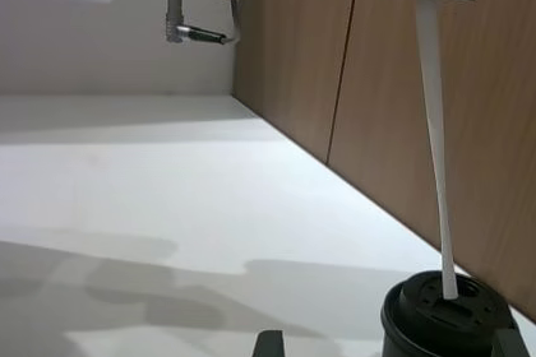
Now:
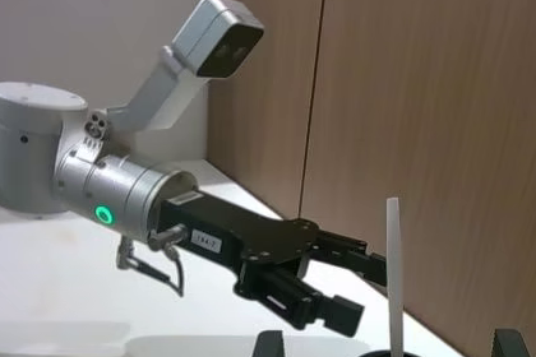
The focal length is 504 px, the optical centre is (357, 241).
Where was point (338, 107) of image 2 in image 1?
[376, 39]
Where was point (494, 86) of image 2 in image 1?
out of view
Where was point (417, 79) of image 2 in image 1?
[464, 5]
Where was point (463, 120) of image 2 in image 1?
[513, 48]
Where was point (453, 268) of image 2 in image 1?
[493, 206]
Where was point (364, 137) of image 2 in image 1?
[402, 70]
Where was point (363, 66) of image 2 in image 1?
out of view
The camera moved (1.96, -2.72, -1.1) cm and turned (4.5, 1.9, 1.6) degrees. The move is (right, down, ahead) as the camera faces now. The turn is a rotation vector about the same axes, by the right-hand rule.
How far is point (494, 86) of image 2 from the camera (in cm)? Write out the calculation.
Same point in image 1: out of view, so can't triangulate
Estimated depth ~ 45.8 cm
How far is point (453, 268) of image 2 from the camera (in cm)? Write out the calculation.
Same point in image 1: (493, 206)
Lens distortion: small
Corrected for the turn = (493, 206) rotated by (-4.5, -1.9, -1.6) degrees = (474, 242)
Parallax in y = 242 - 268 = -26 px
Pixels from centre = 242 - 241 = 1 px
Depth = (focal length * move down - pixels from centre * move ahead) / parallax = (504 * (-2.72) - 1 * (-1.1)) / (-26) = (-1370.88 - (-1.1)) / (-26) = -1369.78 / (-26) = 52.7 cm
